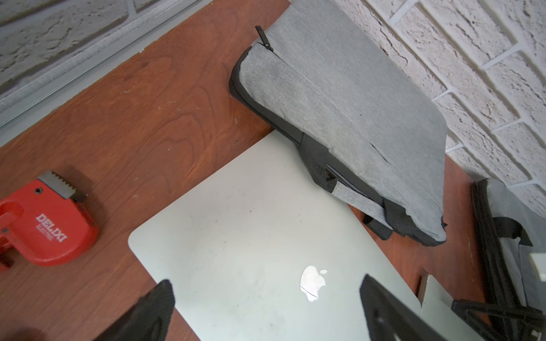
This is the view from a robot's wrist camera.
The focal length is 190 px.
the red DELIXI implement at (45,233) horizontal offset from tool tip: 16.3 cm to the left
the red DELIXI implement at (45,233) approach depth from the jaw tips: 4.3 cm
